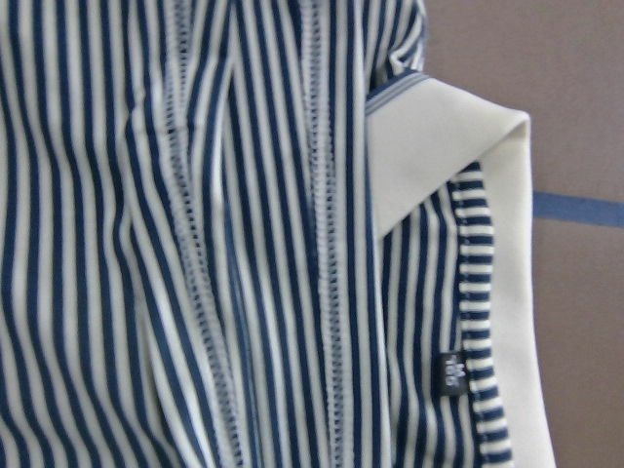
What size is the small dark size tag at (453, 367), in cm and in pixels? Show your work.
True size ≈ 1.5 cm
Edge pixels: (453, 352), (453, 395)
Apparent size = 395 − 352 = 43 px
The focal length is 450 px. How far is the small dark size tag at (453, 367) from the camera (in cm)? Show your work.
Distance from the camera = focal length × true size ÷ apparent size = 450 × 1.5 ÷ 43 = 15.7 cm
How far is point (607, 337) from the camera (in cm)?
18.0
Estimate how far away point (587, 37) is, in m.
0.189
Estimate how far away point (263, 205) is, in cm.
14.9
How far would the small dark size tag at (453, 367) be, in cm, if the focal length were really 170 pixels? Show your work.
Distance from the camera = focal length × true size ÷ apparent size = 170 × 1.5 ÷ 43 = 5.9 cm
